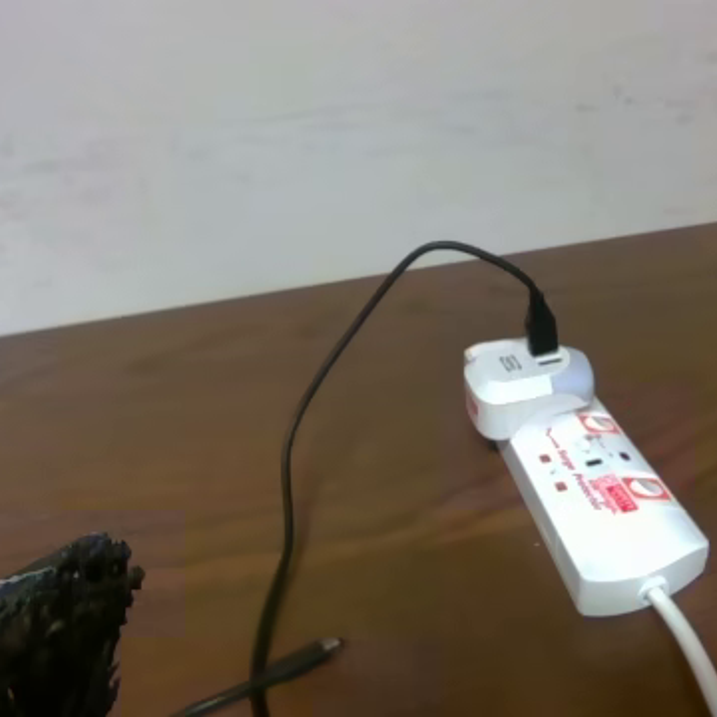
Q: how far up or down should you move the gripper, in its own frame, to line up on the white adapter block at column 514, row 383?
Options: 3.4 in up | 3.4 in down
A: 3.4 in down
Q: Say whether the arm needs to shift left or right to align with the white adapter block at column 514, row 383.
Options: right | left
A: right
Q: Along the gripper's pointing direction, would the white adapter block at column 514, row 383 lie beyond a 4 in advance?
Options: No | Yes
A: Yes
